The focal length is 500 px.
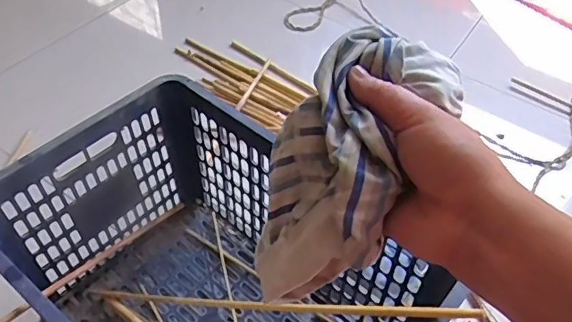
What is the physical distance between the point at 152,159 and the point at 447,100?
22.33 inches

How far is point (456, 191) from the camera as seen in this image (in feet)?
0.80

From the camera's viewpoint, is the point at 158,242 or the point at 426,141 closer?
the point at 426,141

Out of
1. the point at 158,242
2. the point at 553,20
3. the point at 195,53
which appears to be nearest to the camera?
the point at 158,242

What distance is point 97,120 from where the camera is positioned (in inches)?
25.48

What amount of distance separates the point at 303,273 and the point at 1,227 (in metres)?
0.48

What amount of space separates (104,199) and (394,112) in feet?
1.85

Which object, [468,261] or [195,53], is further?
[195,53]

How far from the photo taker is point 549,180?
1.03m

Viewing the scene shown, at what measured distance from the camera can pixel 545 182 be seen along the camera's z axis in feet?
3.41

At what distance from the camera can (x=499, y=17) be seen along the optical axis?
54.79 inches

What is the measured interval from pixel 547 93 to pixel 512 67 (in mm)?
199

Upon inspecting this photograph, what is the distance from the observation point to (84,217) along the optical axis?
71.7 centimetres

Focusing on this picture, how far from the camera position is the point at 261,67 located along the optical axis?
1160mm

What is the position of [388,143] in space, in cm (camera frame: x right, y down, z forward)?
(5.7, -1.0, 27.9)

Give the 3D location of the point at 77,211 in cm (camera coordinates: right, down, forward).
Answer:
(-29.3, 7.2, 70.3)

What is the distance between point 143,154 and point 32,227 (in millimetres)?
179

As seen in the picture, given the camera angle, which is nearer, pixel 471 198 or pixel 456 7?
pixel 471 198

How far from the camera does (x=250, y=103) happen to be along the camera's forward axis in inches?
42.62

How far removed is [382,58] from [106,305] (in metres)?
0.63

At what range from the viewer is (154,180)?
793 mm

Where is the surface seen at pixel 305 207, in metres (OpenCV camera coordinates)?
(0.012, 0.029, 0.306)

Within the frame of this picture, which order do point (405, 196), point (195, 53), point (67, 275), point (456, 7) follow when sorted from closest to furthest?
point (405, 196) < point (67, 275) < point (195, 53) < point (456, 7)
